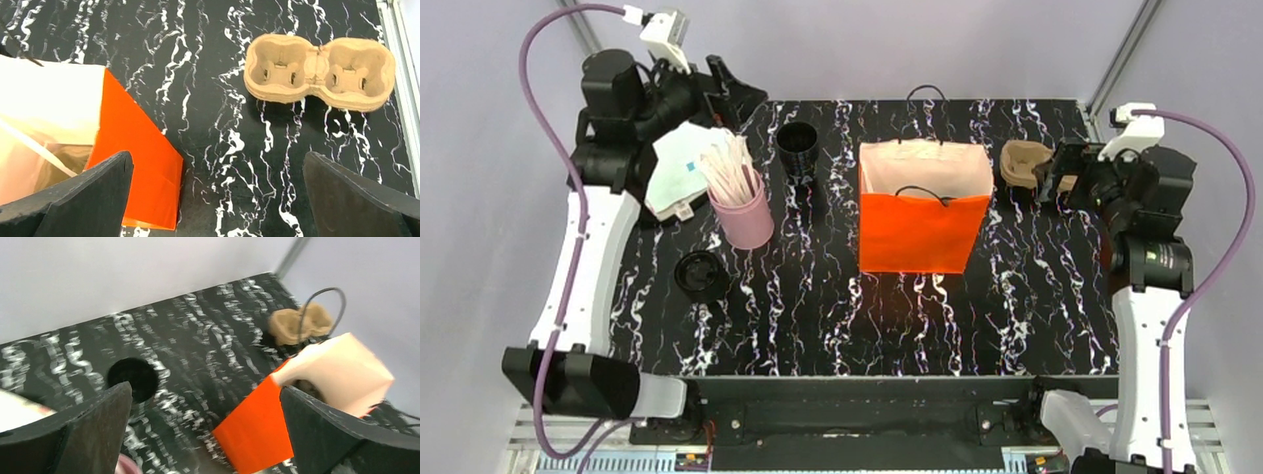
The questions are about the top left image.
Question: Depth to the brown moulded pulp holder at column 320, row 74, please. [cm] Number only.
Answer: 43.4

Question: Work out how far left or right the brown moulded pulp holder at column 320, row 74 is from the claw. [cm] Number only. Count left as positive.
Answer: -14.9

